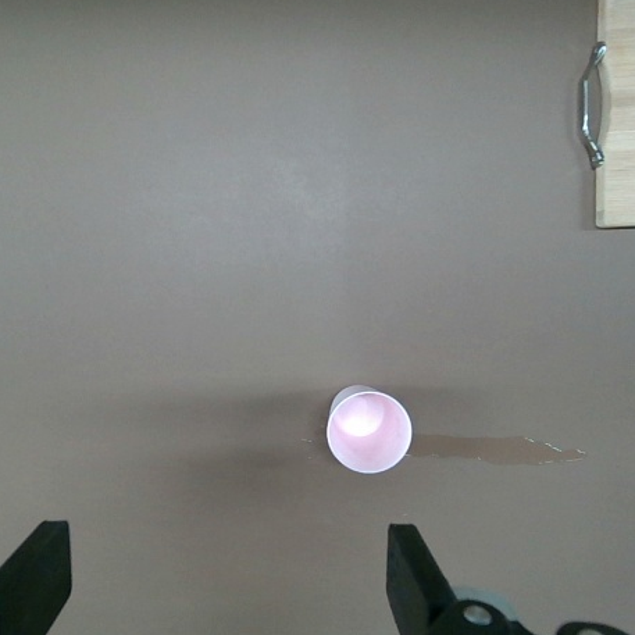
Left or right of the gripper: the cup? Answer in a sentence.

For alignment with the cup, the direction of travel is right.

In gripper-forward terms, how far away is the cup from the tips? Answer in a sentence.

The fingertips would draw level with the cup after a forward move of 394 mm.

